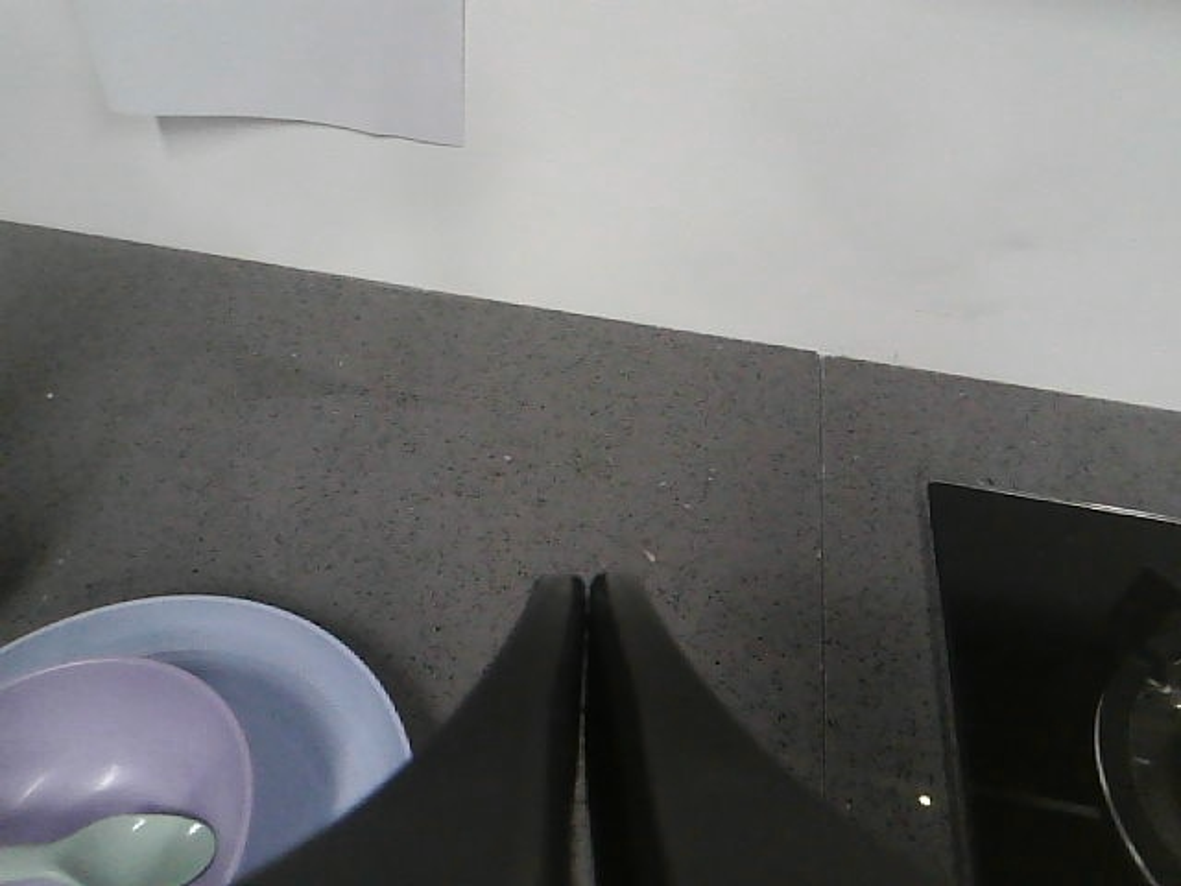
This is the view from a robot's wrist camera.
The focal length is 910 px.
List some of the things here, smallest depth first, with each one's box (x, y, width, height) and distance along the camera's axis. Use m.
- purple bowl: [0, 659, 253, 227], 0.369 m
- light blue plate: [0, 596, 412, 281], 0.382 m
- black gas stove: [930, 484, 251, 402], 0.454 m
- white paper sheet: [76, 0, 387, 144], 0.513 m

